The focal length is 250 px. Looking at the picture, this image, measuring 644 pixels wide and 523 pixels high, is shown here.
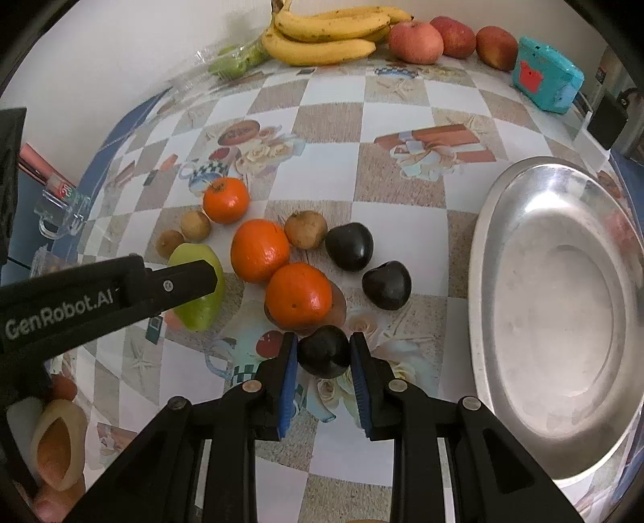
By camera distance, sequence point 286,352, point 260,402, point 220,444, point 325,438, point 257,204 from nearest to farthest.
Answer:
point 220,444 → point 260,402 → point 286,352 → point 325,438 → point 257,204

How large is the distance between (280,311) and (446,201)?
13.3 centimetres

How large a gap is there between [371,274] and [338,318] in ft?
0.114

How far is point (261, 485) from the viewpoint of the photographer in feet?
0.393

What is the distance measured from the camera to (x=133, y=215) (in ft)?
0.762

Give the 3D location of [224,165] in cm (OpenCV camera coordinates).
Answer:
(-9.4, -10.8, 21.1)

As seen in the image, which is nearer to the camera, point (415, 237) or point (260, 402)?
point (260, 402)

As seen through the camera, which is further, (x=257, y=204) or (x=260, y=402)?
(x=257, y=204)

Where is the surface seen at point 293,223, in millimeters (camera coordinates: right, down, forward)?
(-16, -32, 147)

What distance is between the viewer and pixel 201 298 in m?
0.126

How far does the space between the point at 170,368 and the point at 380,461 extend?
0.165 metres

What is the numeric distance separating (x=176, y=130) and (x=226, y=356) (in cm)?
31.8

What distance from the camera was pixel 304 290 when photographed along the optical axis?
0.415 ft

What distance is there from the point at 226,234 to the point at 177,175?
0.127 meters

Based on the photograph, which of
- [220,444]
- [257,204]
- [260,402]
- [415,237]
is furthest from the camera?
[257,204]

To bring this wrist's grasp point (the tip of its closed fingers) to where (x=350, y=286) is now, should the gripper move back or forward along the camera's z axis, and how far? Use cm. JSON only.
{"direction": "forward", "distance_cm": 2.1}

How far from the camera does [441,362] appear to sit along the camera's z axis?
0.124 metres

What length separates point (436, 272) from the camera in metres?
0.141

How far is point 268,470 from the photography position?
0.123 metres

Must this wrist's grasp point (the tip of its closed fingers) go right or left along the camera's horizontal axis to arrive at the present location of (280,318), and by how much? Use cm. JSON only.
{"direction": "left", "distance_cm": 2.3}

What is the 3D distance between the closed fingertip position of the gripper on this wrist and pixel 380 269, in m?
0.051

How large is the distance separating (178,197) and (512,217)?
295mm

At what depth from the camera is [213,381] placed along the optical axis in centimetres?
14.8

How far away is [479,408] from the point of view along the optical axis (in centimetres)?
6.1

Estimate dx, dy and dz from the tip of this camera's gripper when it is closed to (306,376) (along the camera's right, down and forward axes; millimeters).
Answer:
(-9, 23, 10)

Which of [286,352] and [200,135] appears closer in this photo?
[286,352]

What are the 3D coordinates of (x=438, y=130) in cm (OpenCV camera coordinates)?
(10.3, -12.7, 17.0)
